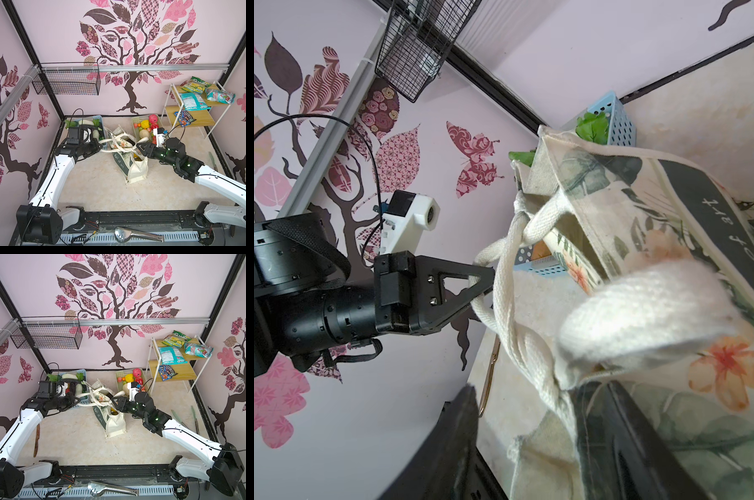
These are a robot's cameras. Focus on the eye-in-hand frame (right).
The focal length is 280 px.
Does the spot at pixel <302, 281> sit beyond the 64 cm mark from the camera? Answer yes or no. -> No
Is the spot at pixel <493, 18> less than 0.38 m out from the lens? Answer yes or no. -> No
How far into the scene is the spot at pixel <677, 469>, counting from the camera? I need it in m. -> 0.057 m
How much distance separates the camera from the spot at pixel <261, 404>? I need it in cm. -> 58.4 cm
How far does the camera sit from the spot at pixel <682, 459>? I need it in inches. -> 4.5 in
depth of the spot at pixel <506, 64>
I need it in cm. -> 66.4 cm
